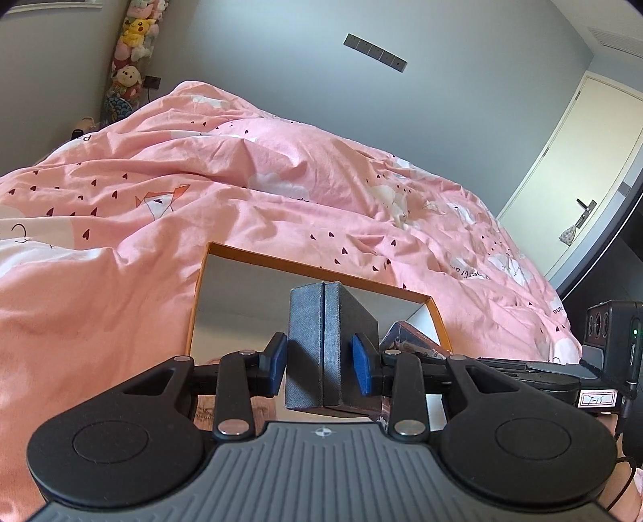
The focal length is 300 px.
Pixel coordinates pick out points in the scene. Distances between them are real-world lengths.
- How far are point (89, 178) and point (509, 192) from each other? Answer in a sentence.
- The vector from point (89, 178) to point (509, 192) has a length of 287.7 cm.
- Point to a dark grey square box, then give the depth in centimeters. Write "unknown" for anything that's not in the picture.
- (326, 341), 13.1 cm
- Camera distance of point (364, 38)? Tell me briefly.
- Point (364, 38) is at a depth of 147.5 cm.
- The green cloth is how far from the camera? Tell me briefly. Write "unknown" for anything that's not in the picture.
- unknown
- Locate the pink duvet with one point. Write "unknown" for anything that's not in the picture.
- (201, 209)
